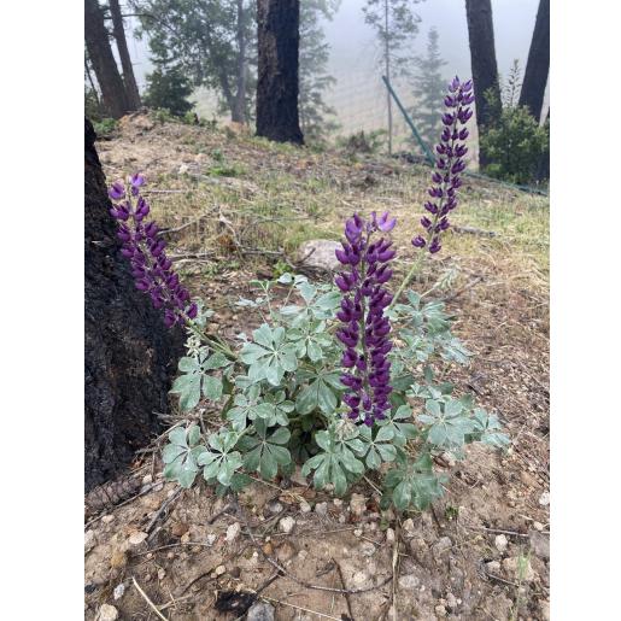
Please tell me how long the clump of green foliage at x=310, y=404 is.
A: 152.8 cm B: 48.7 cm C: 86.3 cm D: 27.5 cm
B
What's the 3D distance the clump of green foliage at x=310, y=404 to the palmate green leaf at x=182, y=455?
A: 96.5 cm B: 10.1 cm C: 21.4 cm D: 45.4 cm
C
